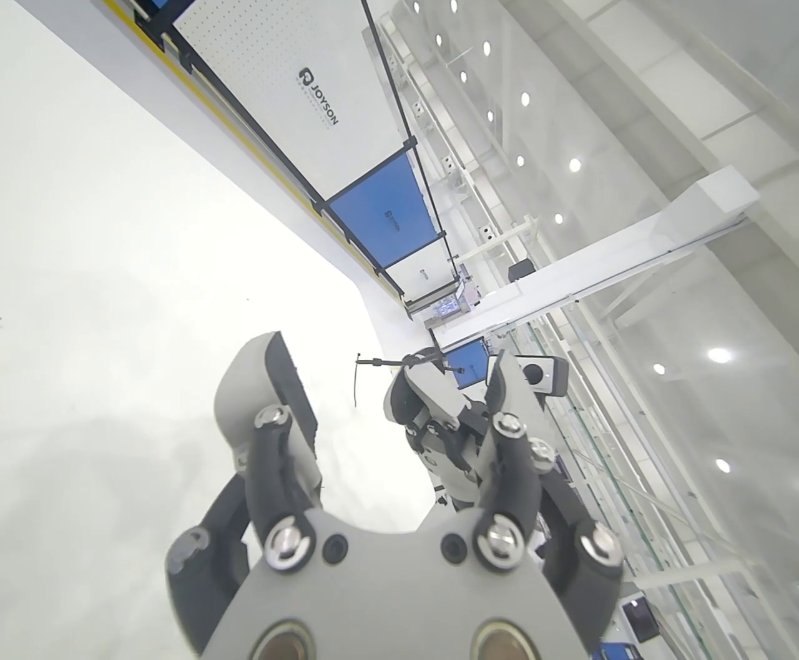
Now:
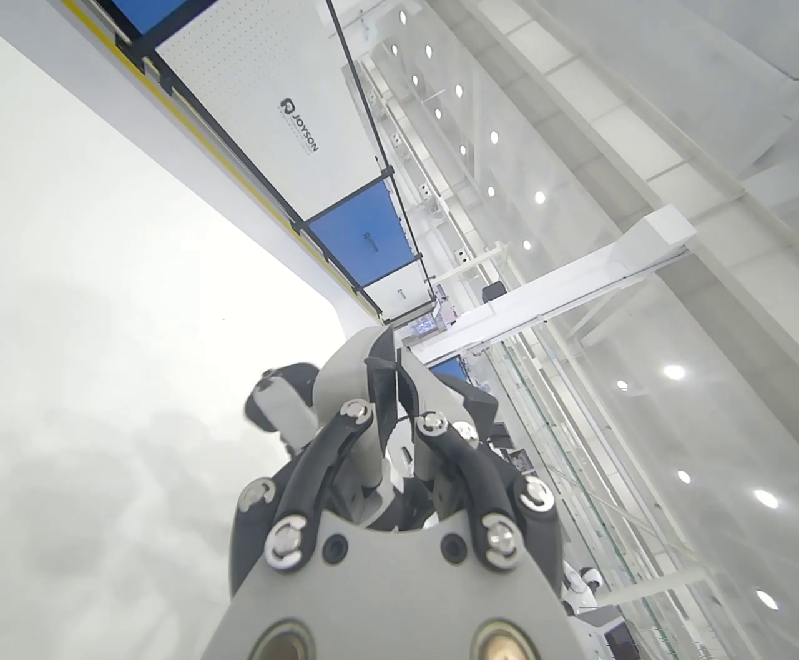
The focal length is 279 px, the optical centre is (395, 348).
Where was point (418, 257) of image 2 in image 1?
[441, 235]
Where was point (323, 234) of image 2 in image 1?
[344, 213]
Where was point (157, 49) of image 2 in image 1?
[175, 23]
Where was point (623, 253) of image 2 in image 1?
[668, 225]
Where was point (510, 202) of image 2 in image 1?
[542, 171]
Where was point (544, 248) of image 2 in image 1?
[577, 221]
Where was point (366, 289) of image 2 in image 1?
[387, 269]
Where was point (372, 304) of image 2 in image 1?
[394, 286]
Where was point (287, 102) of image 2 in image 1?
[305, 73]
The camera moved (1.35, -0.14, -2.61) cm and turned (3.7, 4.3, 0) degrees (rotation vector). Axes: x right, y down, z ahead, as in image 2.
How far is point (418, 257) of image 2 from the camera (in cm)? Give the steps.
Same point in image 1: (441, 235)
Lens distortion: small
Corrected for the turn = (441, 235) rotated by (-3.7, -4.3, 0) degrees = (419, 256)
Shift in x = 419 - 418 = 1 px, too small to triangulate
Depth by eye: about 330.8 cm
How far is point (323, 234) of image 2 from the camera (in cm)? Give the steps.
Same point in image 1: (344, 213)
Lens distortion: small
Corrected for the turn = (344, 213) rotated by (-3.7, -4.3, 0) degrees = (324, 233)
Shift in x = 324 - 323 = 1 px, too small to triangulate
Depth by eye: about 265.6 cm
